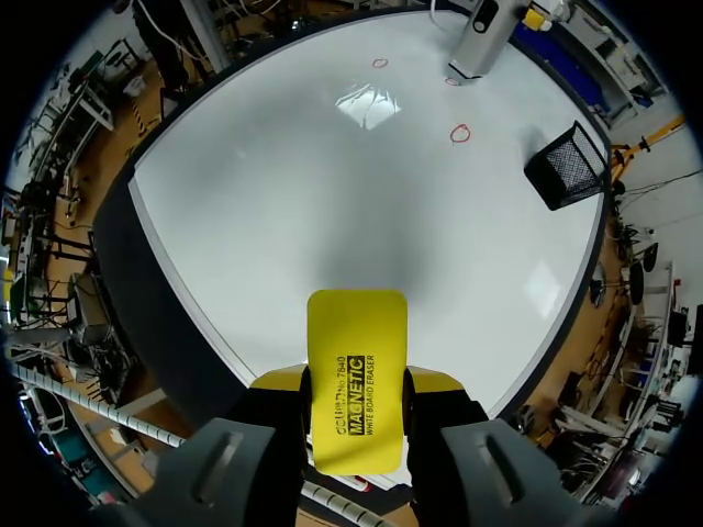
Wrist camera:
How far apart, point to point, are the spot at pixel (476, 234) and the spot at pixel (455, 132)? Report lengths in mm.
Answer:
130 mm
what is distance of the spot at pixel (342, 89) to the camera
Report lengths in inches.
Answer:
8.9 in
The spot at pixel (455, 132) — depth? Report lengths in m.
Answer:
0.227 m
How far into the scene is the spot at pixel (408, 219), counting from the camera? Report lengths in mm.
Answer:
212 mm
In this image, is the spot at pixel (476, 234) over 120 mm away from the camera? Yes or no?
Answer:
Yes
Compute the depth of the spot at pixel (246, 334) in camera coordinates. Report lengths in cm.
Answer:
19.5 cm
